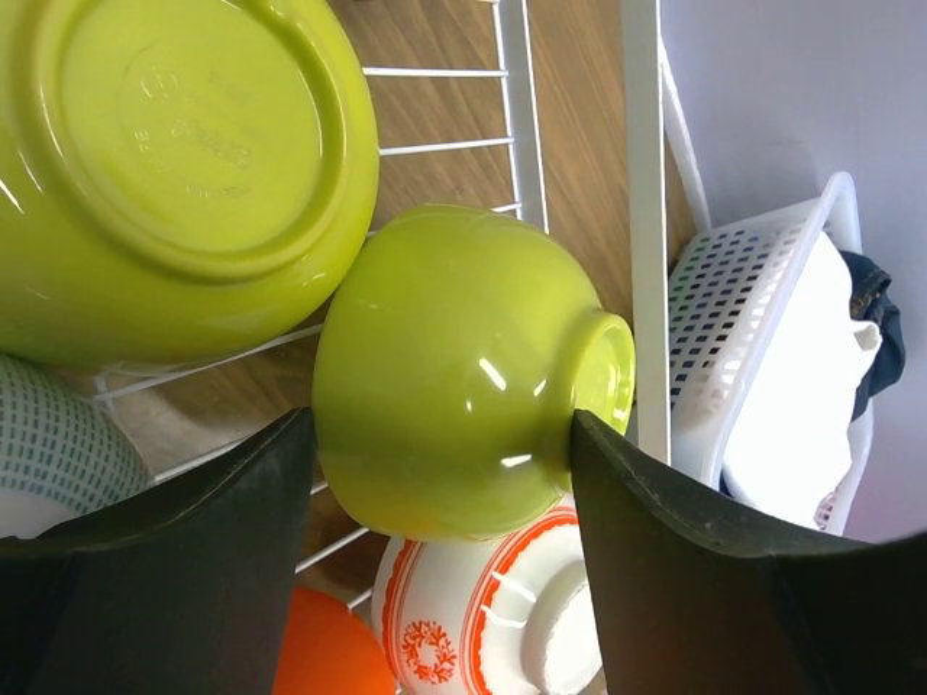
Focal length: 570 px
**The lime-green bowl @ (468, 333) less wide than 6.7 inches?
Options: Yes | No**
Yes

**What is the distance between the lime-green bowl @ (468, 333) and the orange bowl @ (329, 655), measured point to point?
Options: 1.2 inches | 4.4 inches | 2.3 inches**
4.4 inches

